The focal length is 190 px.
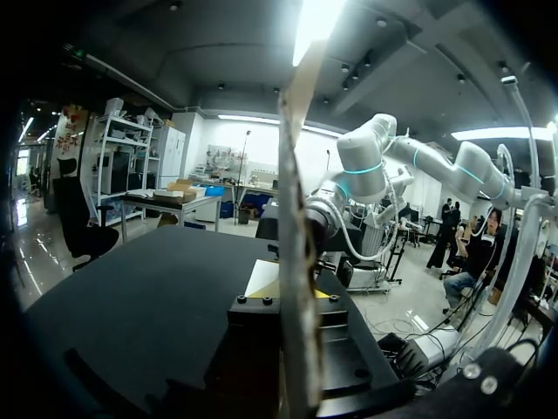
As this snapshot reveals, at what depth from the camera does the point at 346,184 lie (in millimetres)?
468

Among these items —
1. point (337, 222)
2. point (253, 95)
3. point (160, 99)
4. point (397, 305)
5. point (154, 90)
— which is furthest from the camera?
point (253, 95)

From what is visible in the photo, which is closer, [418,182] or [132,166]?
[132,166]

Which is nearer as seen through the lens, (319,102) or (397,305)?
(397,305)

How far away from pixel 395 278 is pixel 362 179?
7.652 ft

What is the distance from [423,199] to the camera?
4432mm

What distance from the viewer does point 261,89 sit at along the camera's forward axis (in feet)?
12.412

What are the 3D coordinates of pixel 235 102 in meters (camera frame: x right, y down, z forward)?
(-1.284, -2.832, 3.830)

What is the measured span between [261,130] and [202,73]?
223.2 centimetres

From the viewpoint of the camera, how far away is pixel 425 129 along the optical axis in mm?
3582

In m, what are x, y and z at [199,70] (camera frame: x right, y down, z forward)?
(-1.927, -3.189, 2.714)

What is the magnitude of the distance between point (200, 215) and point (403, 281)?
151.98 inches

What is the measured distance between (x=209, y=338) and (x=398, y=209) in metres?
1.802

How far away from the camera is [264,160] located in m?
4.608

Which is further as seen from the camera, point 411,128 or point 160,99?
point 411,128

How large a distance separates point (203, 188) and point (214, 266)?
1.484 metres

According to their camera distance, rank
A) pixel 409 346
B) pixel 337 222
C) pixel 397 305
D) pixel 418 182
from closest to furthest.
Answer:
1. pixel 337 222
2. pixel 409 346
3. pixel 397 305
4. pixel 418 182

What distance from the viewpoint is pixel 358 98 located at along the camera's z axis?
2.841m

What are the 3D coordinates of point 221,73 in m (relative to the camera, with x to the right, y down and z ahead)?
(-1.478, -3.173, 2.986)

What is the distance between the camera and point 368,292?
1732mm

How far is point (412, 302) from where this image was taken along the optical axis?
1.537m

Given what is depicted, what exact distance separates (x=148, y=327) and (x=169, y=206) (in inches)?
48.15

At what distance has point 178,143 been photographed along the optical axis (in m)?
3.403
